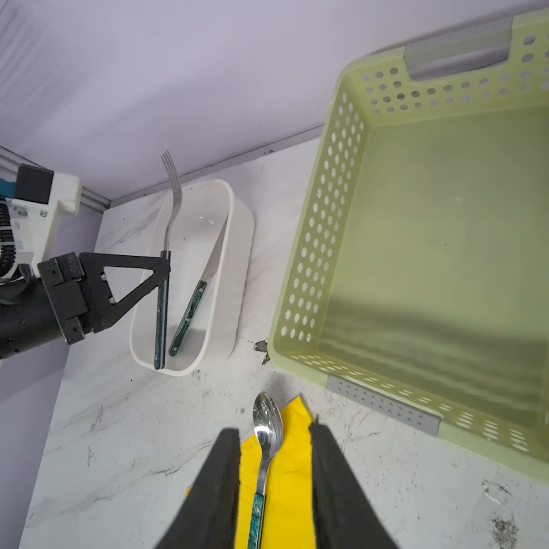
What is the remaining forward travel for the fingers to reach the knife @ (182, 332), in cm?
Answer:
Approx. 30.9 cm.
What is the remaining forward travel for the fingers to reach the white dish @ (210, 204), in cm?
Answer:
Approx. 40.9 cm.
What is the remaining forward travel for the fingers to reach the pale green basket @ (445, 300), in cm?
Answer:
Approx. 17.6 cm.
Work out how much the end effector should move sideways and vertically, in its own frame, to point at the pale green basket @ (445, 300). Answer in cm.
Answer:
Right 16.3 cm, then down 6.6 cm.
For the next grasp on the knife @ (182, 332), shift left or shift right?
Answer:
Left.
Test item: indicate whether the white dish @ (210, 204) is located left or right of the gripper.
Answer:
Left.
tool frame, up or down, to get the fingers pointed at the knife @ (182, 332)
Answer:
Down.
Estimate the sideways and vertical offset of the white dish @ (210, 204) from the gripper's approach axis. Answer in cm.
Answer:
Left 8.8 cm, then down 5.0 cm.
